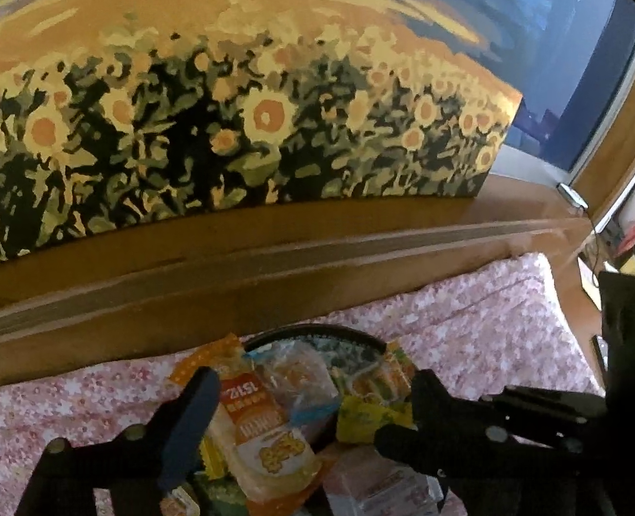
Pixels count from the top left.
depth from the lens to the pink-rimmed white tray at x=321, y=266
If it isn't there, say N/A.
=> N/A
